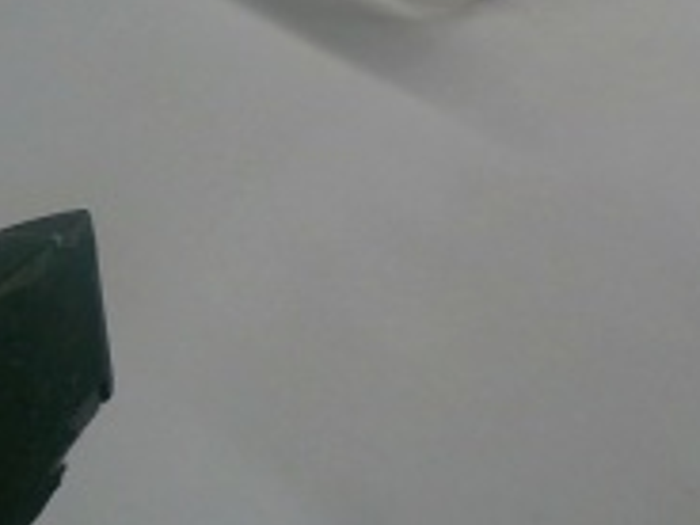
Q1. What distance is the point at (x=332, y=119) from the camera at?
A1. Looks like 272 millimetres.

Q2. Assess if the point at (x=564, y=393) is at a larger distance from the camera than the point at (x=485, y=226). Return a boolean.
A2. false

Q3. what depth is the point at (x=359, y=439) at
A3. I'd estimate 209 millimetres.

